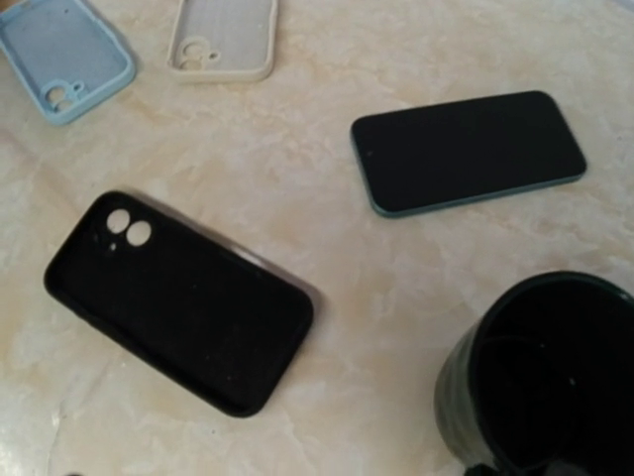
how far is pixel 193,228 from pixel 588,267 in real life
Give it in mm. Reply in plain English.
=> Straight-line distance, pixel 588,267 to pixel 193,228: 239 mm.
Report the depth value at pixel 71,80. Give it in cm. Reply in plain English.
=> Pixel 71,80 sits 34.8 cm from the camera.
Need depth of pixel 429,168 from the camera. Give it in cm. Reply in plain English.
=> Looking through the camera, pixel 429,168 is about 30.1 cm away.
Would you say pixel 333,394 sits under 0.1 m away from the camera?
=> Nope
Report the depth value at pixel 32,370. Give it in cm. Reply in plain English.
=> The depth of pixel 32,370 is 26.4 cm.
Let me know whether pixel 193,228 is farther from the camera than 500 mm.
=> Nope
